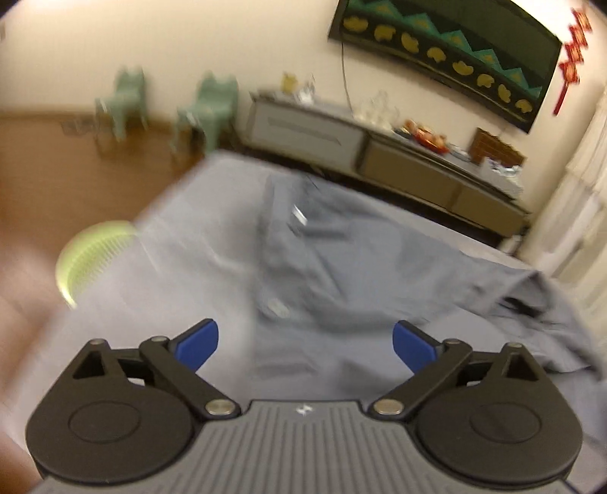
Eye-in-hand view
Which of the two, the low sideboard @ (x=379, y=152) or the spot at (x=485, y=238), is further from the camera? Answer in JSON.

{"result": "spot at (x=485, y=238)"}

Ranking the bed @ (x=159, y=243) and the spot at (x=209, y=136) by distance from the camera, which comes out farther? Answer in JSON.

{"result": "spot at (x=209, y=136)"}

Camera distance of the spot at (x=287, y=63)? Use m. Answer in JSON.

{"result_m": 1.47}

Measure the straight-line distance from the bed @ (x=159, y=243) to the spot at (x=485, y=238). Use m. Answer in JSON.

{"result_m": 2.00}

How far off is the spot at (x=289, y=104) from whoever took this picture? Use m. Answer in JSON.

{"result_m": 1.34}

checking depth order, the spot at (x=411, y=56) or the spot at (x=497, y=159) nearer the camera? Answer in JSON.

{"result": "spot at (x=411, y=56)"}

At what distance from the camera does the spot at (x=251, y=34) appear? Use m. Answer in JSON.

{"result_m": 1.35}

